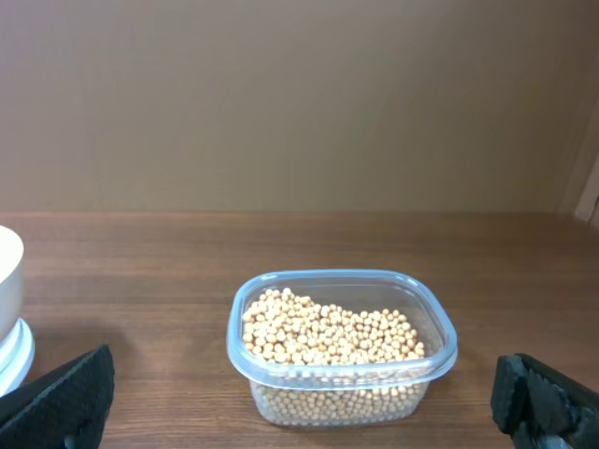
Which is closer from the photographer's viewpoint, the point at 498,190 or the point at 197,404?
the point at 197,404

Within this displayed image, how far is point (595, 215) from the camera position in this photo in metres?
0.65

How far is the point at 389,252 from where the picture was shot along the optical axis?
1.761 feet

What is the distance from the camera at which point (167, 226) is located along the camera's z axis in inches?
22.86

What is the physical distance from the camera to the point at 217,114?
57.0 cm

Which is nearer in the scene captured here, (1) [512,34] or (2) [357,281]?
(2) [357,281]

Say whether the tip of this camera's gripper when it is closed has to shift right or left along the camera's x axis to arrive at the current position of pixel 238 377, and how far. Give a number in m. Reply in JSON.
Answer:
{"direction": "left", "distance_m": 0.052}

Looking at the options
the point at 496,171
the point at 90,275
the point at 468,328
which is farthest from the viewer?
the point at 496,171

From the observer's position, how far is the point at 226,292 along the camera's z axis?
442mm

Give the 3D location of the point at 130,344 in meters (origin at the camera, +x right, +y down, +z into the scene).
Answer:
(-0.151, 0.108, 0.365)

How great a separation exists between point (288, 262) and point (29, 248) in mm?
324

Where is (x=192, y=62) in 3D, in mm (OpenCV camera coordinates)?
(-141, -214, 537)

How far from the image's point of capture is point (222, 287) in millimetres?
452

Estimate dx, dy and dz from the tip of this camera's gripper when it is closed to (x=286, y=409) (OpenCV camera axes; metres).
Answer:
(-0.011, 0.092, 0.180)

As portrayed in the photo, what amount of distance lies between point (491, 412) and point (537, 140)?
47.3 cm

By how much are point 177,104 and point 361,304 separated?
1.255 feet

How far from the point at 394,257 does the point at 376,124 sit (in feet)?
0.67

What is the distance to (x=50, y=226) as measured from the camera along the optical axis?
56.7 cm

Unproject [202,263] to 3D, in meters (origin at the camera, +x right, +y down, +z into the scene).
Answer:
(-0.117, 0.048, 0.494)

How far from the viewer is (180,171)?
1.975ft

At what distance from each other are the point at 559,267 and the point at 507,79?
27.7 centimetres

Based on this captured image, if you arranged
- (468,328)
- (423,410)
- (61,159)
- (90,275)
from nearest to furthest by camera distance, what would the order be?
1. (423,410)
2. (468,328)
3. (90,275)
4. (61,159)

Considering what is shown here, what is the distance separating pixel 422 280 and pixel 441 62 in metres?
0.31

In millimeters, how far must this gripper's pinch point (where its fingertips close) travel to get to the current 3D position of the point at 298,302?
241

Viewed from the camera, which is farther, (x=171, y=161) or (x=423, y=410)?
(x=171, y=161)

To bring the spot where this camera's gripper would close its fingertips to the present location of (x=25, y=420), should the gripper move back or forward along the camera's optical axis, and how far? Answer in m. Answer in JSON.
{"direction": "back", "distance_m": 0.028}

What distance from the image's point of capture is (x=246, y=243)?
54.3cm
